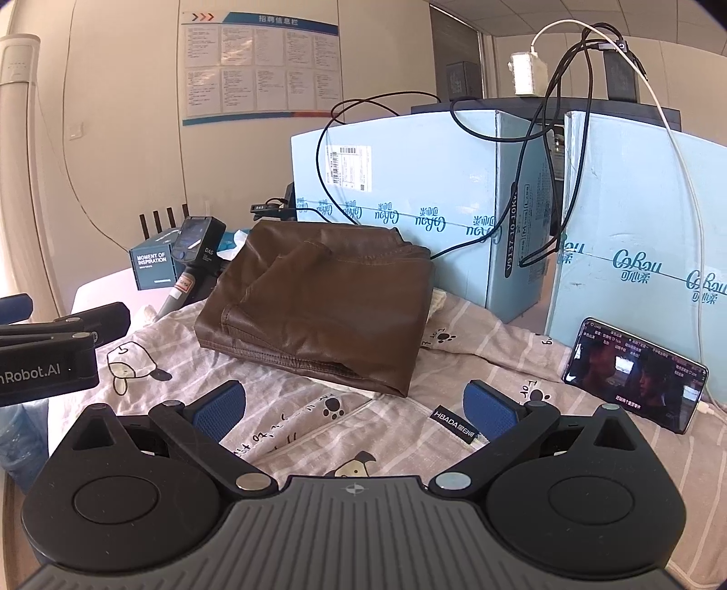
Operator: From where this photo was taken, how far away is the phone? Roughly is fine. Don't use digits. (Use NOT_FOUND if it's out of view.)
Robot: Twenty-four centimetres.
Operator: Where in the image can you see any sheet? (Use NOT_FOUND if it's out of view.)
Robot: (291, 427)
